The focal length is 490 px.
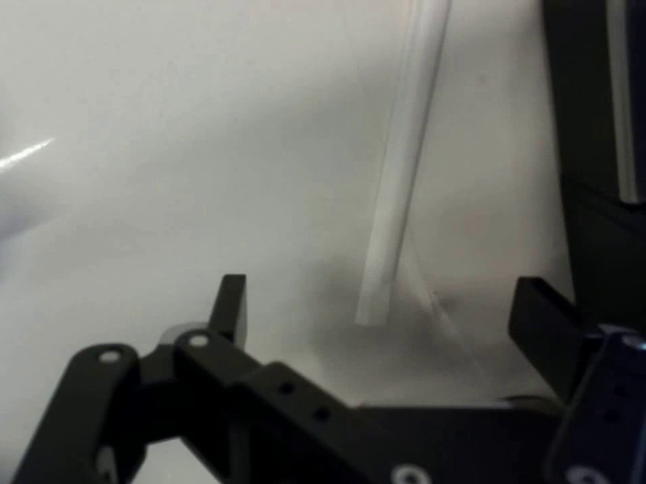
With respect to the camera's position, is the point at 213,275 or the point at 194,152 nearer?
the point at 194,152

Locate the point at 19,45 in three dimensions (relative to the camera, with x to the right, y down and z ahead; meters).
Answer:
(-0.101, -0.065, 0.157)

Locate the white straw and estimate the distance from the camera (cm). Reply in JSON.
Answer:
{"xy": [403, 162], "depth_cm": 19.2}

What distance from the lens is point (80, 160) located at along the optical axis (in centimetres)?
17.5

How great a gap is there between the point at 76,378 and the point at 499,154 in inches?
6.55

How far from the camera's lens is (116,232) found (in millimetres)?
189

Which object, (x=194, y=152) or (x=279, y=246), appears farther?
(x=279, y=246)

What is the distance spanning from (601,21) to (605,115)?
0.093ft

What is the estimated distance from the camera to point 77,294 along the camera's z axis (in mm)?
197

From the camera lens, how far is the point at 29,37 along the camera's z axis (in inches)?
6.17

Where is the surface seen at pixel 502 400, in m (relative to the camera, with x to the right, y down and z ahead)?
(0.088, 0.079, 0.251)

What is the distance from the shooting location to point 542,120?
0.633 feet

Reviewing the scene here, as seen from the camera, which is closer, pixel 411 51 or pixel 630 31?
pixel 630 31

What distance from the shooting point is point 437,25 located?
174 mm

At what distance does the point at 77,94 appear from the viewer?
0.166m

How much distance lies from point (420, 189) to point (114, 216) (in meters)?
0.120

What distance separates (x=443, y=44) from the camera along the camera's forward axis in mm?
177

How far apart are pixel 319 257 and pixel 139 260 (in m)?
0.073
